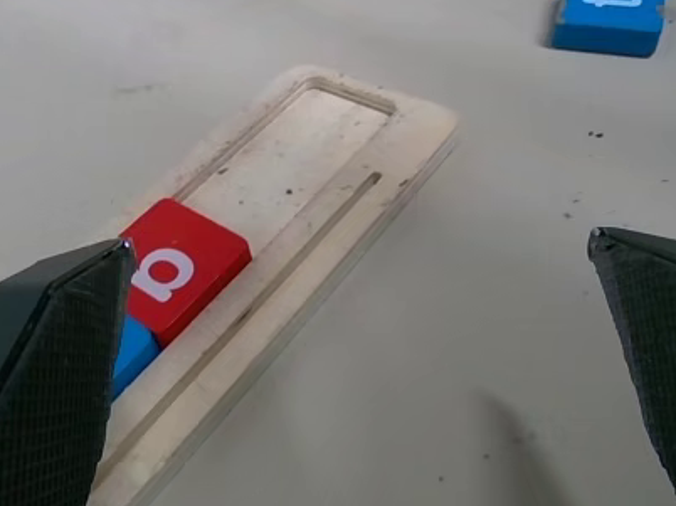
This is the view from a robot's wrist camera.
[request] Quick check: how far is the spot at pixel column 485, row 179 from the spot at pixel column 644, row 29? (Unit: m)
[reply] 0.073 m
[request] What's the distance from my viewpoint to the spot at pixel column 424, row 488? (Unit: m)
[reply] 0.125 m
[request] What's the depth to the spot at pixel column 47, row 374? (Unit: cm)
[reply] 7.1 cm
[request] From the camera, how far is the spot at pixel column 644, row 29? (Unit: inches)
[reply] 7.8 in
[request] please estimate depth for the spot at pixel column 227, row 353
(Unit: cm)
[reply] 14.6 cm
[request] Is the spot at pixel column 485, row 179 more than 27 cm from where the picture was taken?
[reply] No
